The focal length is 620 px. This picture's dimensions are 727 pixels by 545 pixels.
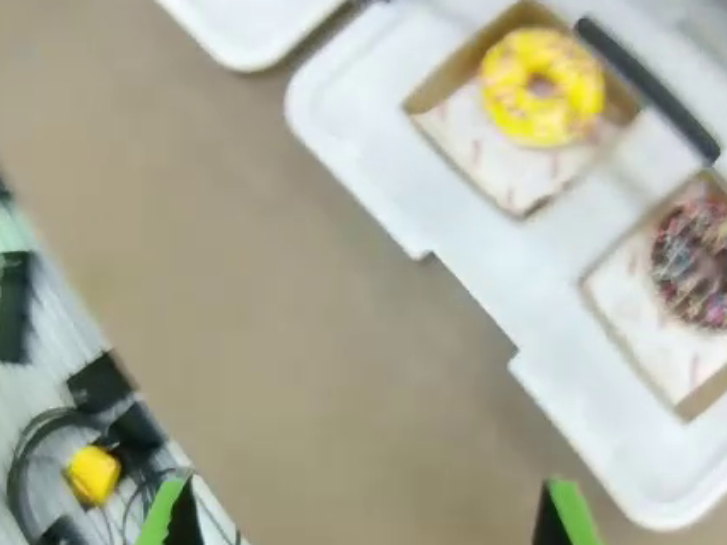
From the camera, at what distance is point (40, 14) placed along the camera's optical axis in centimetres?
60.1

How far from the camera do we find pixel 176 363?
0.509 m

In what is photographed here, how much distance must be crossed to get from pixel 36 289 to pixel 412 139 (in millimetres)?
539

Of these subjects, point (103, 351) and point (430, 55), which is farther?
point (103, 351)

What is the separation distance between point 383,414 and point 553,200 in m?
0.207

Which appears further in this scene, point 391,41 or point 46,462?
point 46,462

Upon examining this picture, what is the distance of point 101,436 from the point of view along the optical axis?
2.137 ft

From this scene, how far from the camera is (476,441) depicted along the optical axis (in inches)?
17.62

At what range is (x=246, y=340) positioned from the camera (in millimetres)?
498

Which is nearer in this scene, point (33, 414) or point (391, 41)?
point (391, 41)

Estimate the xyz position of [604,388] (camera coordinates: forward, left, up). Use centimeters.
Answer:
(42.2, -17.7, -8.2)

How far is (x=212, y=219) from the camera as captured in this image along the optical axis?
0.519m

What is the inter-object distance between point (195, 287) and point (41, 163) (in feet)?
0.765

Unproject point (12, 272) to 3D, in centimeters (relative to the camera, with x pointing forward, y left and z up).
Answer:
(71.9, 45.7, 0.6)

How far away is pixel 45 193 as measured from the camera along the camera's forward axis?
0.565 m

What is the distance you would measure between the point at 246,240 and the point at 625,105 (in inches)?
12.67

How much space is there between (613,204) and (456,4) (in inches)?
8.18

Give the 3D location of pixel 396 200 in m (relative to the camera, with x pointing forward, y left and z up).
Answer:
(0.473, -0.026, 0.055)

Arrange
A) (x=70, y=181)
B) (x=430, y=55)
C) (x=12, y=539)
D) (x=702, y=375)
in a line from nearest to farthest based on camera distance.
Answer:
(x=702, y=375), (x=430, y=55), (x=70, y=181), (x=12, y=539)

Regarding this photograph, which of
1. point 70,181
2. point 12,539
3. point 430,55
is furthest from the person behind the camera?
point 12,539

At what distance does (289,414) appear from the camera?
482 millimetres

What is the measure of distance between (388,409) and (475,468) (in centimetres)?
8.1

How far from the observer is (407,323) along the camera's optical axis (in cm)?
47.2
